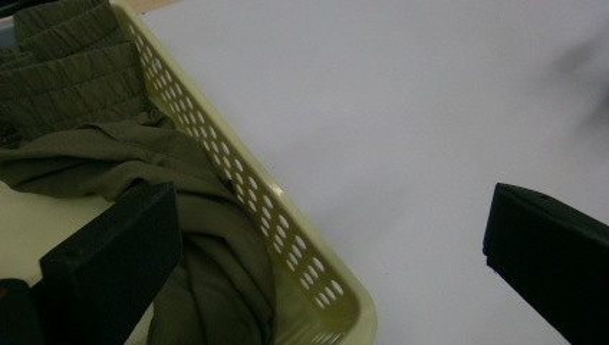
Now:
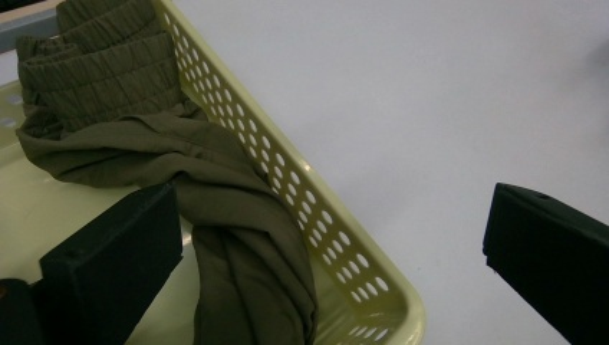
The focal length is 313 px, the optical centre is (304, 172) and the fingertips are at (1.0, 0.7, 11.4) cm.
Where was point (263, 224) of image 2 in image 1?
[219, 230]
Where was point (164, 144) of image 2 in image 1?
[123, 152]
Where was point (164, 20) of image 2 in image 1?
[128, 31]
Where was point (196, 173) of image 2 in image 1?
[154, 180]
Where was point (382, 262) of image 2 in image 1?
[336, 265]
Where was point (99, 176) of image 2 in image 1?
[60, 185]
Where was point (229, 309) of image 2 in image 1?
[183, 318]
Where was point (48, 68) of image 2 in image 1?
[2, 76]
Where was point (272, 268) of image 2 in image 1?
[228, 274]
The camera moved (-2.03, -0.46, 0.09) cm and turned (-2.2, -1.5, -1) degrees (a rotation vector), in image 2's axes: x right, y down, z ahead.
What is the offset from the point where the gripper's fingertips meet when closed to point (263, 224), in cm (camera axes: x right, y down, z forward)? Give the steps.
Match in image 1: (219, 230)
Lens distortion: small
Without the rotation = (219, 230) rotated by (2.2, 1.5, 1) degrees = (227, 216)
Parallax in x = 227 - 263 = -36 px
Pixels from centre = 227 - 304 = -77 px
Depth = (focal length · move right - pixels from centre · move ahead) / parallax = (313 · (-2.03) - (-77) · 0.09) / (-36) = (-635.39 - (-6.93)) / (-36) = -628.46 / (-36) = 17.5 cm
Right of the camera = (x - centre x) · depth / focal length = (263 - 304) · 17.5 / 313 = -2.3 cm
Down from the camera = (y - centre y) · depth / focal length = (224 - 172) · 17.5 / 313 = 2.9 cm
Offset = (right, down, depth) - fingertips = (-2.3, 2.9, 17.5) - (1.0, 0.7, 11.4) = (-3.3, 2.2, 6.1) cm
If I closed now, would that point be between the fingertips? no
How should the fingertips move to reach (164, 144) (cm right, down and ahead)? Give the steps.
Match in image 1: (123, 152)
Lens distortion: small
Without the rotation = (123, 152) rotated by (2.2, 1.5, 1) degrees = (134, 137)
Parallax in x = 134 - 164 = -30 px
Pixels from centre = 134 - 304 = -170 px
Depth = (focal length · move right - pixels from centre · move ahead) / parallax = (313 · (-2.03) - (-170) · 0.09) / (-30) = (-635.39 - (-15.3)) / (-30) = -620.09 / (-30) = 20.7 cm
Right of the camera = (x - centre x) · depth / focal length = (164 - 304) · 20.7 / 313 = -9.3 cm
Down from the camera = (y - centre y) · depth / focal length = (144 - 172) · 20.7 / 313 = -1.9 cm
Offset = (right, down, depth) - fingertips = (-9.3, -1.9, 20.7) - (1.0, 0.7, 11.4) = (-10.3, -2.6, 9.3) cm
If I closed now, would that point be between the fingertips? no
